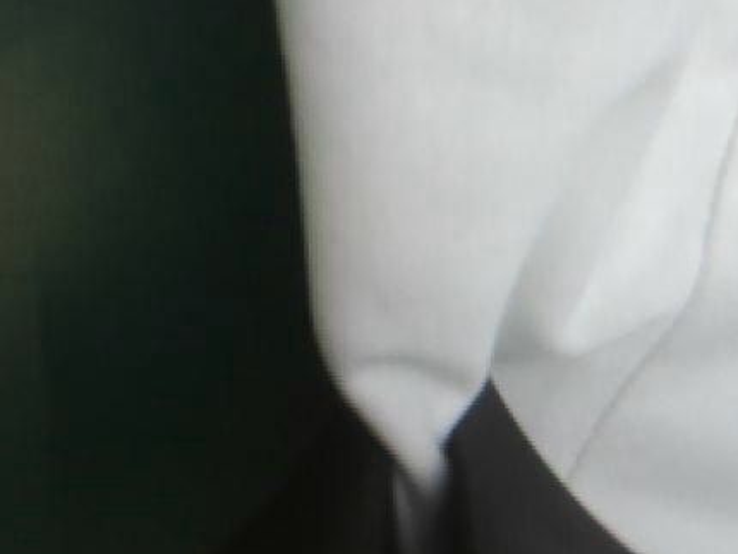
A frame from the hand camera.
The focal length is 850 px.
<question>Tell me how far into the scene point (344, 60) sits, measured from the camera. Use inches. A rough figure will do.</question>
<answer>4 inches</answer>
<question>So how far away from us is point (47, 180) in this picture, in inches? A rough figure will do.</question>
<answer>4 inches</answer>
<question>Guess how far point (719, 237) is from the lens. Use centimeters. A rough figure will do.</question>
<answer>13 centimeters</answer>
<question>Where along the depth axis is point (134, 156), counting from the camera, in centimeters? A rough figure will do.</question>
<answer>11 centimeters</answer>
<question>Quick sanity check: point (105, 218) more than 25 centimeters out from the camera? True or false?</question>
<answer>false</answer>
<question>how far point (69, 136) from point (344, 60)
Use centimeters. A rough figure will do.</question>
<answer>4 centimeters</answer>
